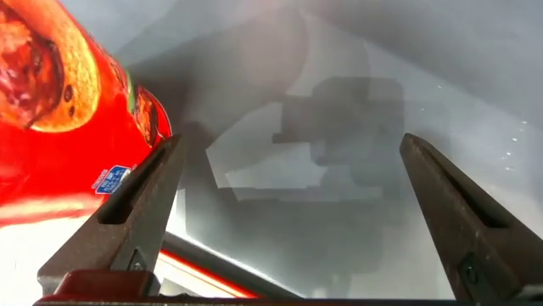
> Checking: how far is pixel (259, 157) from my camera right now? Answer in a sentence.
I'd say 14.3 centimetres.
> What's the distance between pixel (491, 166) and pixel (514, 290)? Answer in a sentence.
It comes to 11.4 centimetres.
> Quick one: depth of pixel (314, 134)? Tell me briefly.
About 14.8 centimetres from the camera.
> How far is pixel (259, 157) from pixel (314, 134)? Tell me briefly.
~3.2 centimetres
> What is the depth value of pixel (445, 71)? Answer in a sentence.
The camera is 16.2 centimetres from pixel (445, 71).
> Along the viewing direction, how far away is pixel (257, 193)? Tell me briefly.
Estimated at 14.0 centimetres.
